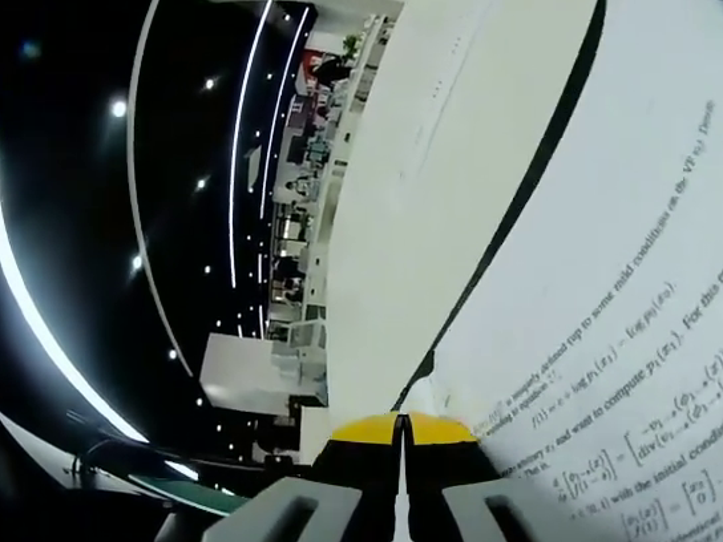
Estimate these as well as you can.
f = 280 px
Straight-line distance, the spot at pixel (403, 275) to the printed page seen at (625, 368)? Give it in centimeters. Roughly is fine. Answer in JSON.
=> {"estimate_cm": 17}
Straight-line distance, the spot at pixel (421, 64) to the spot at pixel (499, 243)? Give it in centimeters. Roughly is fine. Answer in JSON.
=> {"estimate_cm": 25}
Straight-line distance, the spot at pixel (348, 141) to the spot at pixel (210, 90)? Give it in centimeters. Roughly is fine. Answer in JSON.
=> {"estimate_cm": 301}
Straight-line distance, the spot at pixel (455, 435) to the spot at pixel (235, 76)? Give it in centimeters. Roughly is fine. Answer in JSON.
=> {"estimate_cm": 527}
